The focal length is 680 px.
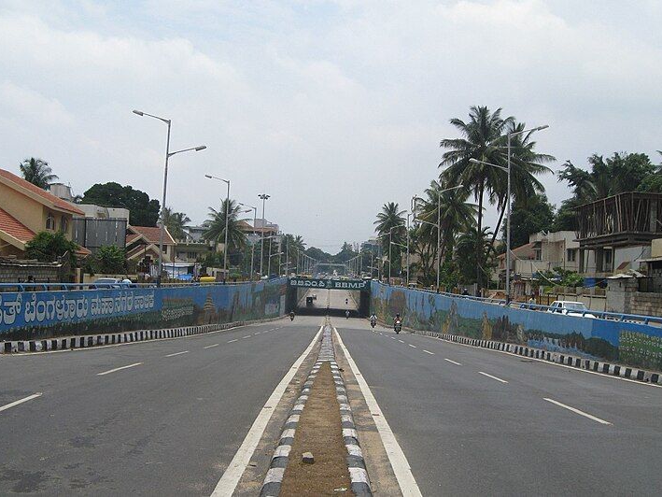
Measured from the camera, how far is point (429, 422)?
10.2 meters

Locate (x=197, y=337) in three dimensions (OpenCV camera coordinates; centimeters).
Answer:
(-718, 479, 3626)

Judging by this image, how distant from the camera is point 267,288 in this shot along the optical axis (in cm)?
7979

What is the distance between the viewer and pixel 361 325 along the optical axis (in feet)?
258

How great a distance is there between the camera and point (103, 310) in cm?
2710

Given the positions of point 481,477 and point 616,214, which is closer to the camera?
point 481,477

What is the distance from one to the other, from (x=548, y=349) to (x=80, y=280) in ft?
87.2

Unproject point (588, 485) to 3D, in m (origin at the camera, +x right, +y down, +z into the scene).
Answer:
(2.64, 2.43, 6.96)

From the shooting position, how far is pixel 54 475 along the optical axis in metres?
6.68

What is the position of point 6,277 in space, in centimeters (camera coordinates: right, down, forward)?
(-1334, 121, 2761)

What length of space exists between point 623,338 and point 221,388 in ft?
45.4

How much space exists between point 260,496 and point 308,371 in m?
11.0

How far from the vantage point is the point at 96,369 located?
15547mm

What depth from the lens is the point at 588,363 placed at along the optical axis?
74.7ft

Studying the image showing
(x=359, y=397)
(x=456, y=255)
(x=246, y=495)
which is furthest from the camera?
(x=456, y=255)

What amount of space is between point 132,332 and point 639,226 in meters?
36.6

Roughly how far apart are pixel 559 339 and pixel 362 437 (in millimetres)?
19115

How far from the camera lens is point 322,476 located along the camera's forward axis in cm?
694

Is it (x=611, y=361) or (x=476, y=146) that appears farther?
(x=476, y=146)

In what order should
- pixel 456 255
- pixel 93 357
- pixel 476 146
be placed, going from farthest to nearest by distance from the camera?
1. pixel 456 255
2. pixel 476 146
3. pixel 93 357

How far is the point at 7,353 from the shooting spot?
1961cm

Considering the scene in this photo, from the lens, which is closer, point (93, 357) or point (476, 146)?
point (93, 357)

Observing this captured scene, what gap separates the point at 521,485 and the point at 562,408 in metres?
5.54
